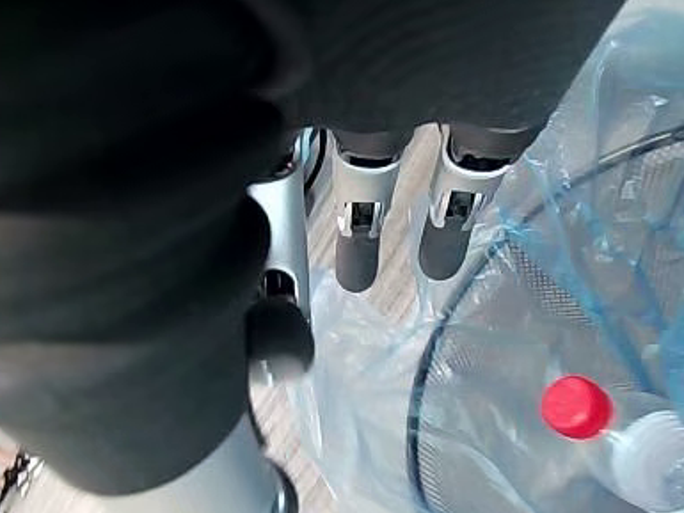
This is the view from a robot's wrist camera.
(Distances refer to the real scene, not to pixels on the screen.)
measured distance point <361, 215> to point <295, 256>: 4.5 cm
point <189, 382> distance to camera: 6.9 cm
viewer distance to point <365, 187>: 14.9 cm
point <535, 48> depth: 8.8 cm
